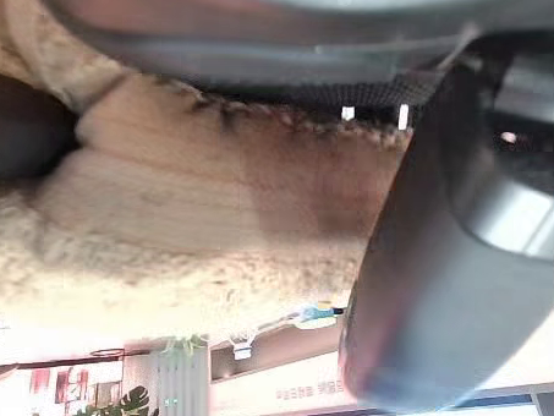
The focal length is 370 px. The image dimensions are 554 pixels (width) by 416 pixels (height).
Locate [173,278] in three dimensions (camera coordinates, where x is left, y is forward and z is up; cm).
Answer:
(2.4, 9.4, -1.7)

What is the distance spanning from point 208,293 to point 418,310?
0.050 meters

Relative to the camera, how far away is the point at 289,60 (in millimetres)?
65

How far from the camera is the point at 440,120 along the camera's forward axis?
0.062 meters

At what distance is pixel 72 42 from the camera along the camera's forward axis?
74 mm

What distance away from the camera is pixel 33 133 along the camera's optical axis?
0.100 m

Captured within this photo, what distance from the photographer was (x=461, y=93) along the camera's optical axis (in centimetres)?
5.8

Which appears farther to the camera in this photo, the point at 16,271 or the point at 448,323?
the point at 16,271

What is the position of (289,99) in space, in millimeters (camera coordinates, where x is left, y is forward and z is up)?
(-3, 79, 23)

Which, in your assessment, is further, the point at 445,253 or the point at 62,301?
the point at 62,301

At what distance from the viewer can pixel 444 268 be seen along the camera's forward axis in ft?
0.207

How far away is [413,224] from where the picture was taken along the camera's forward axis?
0.067m

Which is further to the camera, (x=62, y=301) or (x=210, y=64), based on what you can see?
(x=62, y=301)

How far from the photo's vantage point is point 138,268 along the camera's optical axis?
0.307 feet

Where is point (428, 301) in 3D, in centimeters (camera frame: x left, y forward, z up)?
(-2.9, 6.9, -1.8)

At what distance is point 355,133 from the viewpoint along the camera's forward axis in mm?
83

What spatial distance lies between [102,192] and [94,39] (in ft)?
0.108

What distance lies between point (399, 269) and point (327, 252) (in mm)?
20
